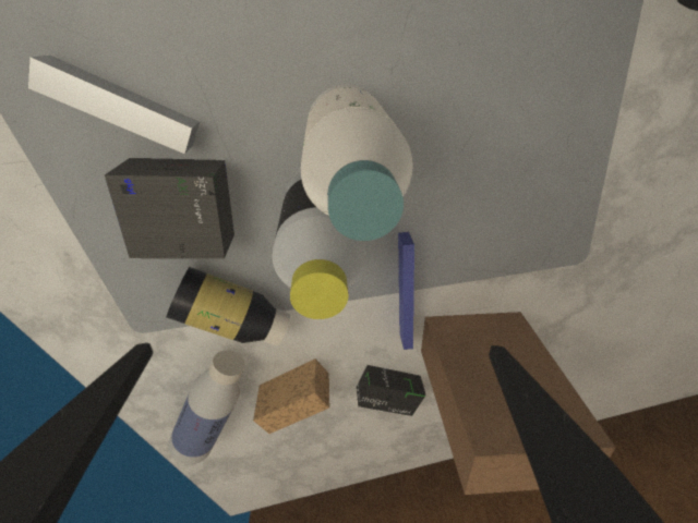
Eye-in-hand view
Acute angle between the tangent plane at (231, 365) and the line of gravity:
0 degrees
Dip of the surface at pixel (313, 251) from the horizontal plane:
58 degrees
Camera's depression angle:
58 degrees
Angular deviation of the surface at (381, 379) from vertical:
0 degrees
